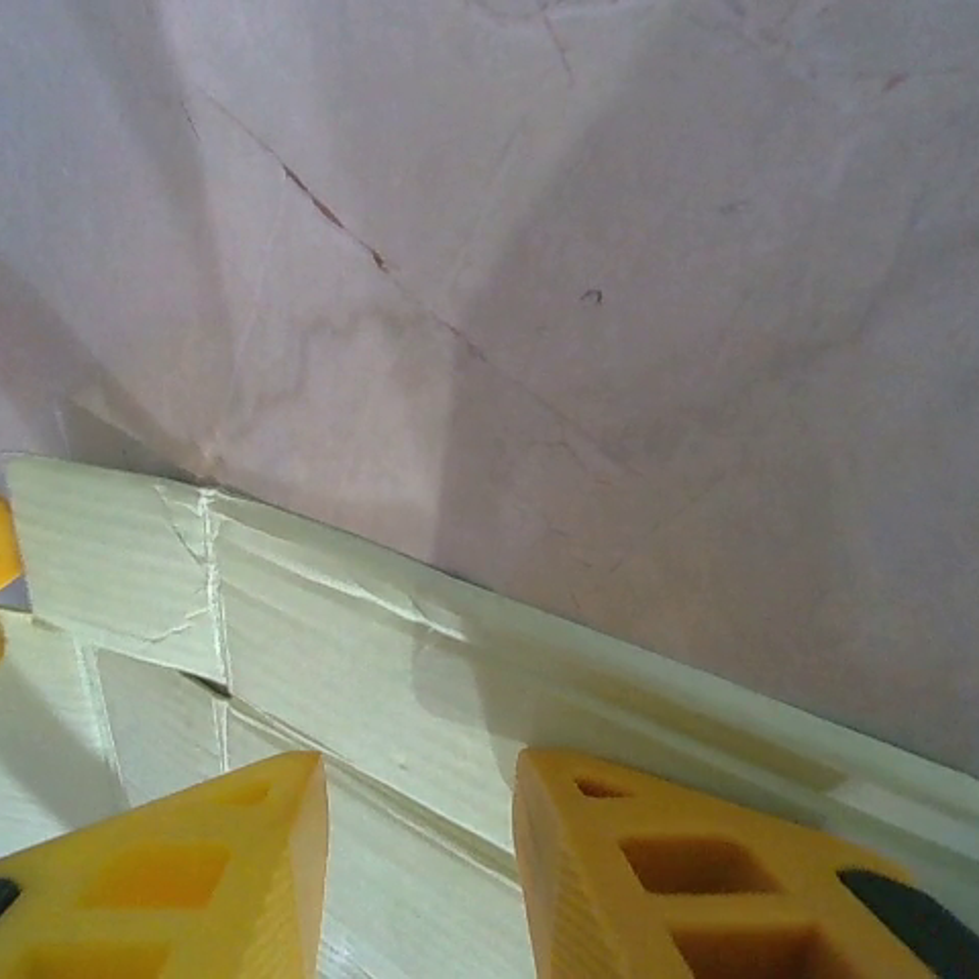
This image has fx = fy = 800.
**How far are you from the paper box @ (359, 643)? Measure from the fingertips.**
Approx. 21 mm

